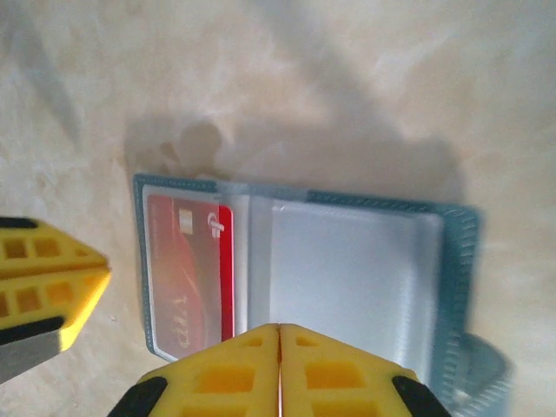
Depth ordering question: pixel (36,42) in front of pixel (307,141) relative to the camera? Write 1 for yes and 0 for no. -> 0
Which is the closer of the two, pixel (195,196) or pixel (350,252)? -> pixel (350,252)
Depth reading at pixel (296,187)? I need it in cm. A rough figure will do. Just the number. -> 14
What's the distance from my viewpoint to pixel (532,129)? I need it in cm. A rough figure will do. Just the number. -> 9
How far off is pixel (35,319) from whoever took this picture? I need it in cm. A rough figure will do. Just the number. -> 13
